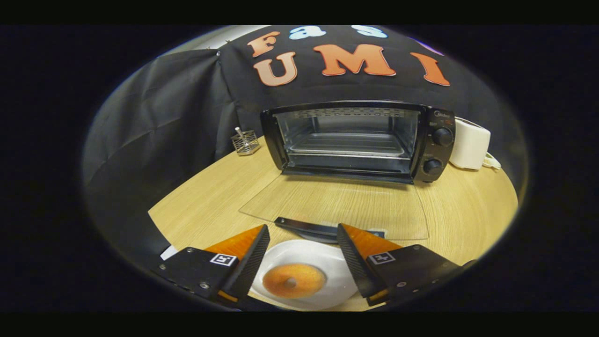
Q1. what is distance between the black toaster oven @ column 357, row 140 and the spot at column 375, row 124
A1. 13.1 cm.

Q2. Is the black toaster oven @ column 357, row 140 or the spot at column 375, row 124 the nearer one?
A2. The black toaster oven @ column 357, row 140.

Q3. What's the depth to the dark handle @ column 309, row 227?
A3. 20.8 cm.

